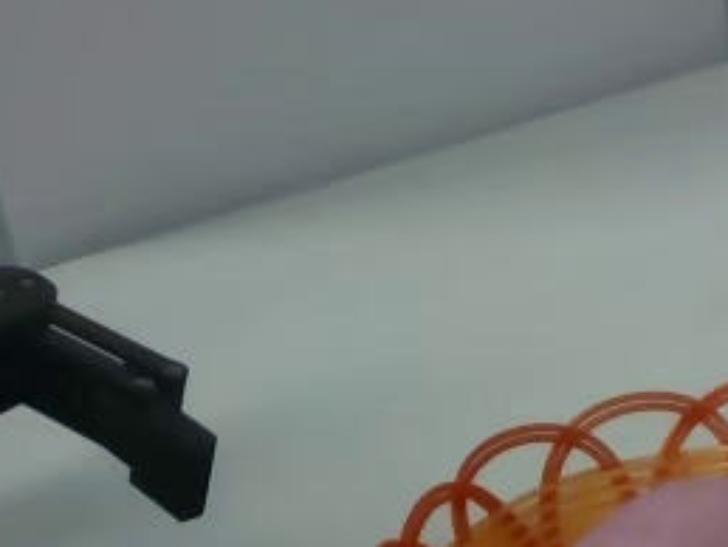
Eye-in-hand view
- How far does the camera sit from the spot at pixel (650, 294)? No need to be exact.
- 59 centimeters
- Estimate the distance between the camera and the spot at pixel (641, 159). No need to be exact.
- 76 centimeters
- How far is the spot at pixel (562, 52) from me, looking through this camera? No need to be exact.
- 87 centimeters
- depth from camera for the spot at pixel (18, 260)
No need to be exact.
- 80 centimeters
- The spot at pixel (111, 111) is how far from the camera? No need to be exact.
- 80 centimeters
